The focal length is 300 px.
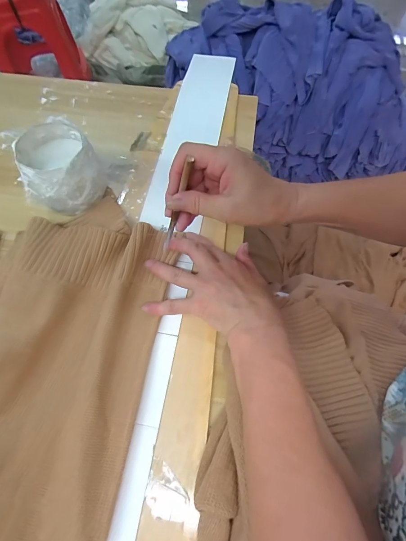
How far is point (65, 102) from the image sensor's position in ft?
1.538

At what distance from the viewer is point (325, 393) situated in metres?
0.302

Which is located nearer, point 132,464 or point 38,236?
point 132,464

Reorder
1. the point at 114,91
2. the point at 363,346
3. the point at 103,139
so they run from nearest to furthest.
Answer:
the point at 363,346 → the point at 103,139 → the point at 114,91

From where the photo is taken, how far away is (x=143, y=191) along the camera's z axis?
39.6 centimetres

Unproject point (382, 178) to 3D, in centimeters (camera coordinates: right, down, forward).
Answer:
(17.6, -9.0, 28.9)

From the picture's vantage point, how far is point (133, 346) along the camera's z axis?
0.305 m

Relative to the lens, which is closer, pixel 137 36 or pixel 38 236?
pixel 38 236

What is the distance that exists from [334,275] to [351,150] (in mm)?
459

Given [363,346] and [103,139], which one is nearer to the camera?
[363,346]

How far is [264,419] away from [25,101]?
56.4cm

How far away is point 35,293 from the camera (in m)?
0.301

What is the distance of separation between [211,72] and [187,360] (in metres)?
0.464

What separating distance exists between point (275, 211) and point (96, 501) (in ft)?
0.916

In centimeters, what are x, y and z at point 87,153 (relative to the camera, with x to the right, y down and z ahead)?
(-12.9, -13.0, 32.9)

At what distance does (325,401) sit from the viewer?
29.7 centimetres

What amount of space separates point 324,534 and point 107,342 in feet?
0.731

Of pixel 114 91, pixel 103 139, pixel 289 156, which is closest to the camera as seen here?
pixel 103 139

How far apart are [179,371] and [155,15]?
180.2 cm

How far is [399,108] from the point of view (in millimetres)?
1078

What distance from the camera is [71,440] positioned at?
0.261m

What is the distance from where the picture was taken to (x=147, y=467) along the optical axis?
27.0cm

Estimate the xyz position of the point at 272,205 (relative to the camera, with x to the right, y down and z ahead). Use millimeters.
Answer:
(61, -57, 258)
